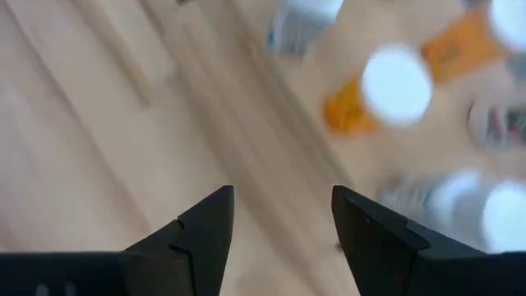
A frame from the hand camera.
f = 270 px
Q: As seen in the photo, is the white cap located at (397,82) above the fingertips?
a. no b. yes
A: b
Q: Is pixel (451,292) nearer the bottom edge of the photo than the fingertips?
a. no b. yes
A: b
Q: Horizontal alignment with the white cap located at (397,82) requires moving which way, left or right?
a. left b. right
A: b
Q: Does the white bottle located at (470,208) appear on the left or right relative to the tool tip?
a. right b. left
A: a
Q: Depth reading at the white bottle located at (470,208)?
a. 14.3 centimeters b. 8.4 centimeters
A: a
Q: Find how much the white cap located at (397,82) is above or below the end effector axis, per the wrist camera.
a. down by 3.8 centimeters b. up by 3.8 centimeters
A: b
